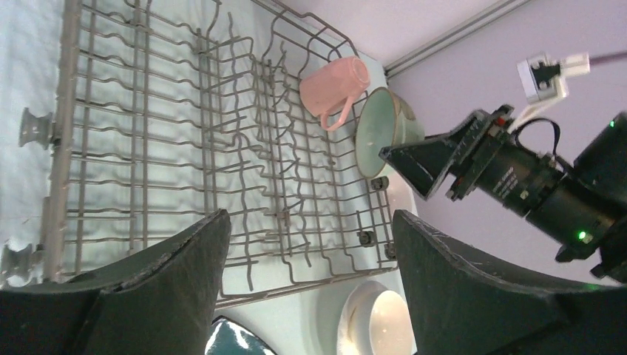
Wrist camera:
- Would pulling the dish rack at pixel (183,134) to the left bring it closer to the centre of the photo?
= no
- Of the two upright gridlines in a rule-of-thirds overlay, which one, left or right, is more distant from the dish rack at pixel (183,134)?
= right
